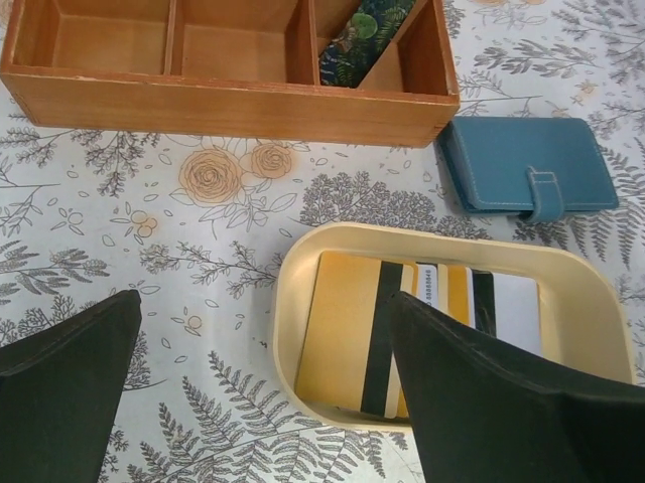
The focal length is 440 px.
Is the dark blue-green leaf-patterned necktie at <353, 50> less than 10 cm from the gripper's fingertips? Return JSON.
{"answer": false}
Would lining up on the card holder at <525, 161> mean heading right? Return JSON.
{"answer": true}
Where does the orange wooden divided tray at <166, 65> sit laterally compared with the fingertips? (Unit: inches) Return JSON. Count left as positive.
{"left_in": 2.2}
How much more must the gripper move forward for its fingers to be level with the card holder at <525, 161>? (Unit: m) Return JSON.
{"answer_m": 0.139}
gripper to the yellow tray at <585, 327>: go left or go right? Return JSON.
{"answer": "right"}
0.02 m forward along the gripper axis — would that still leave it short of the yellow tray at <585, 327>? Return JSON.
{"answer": true}
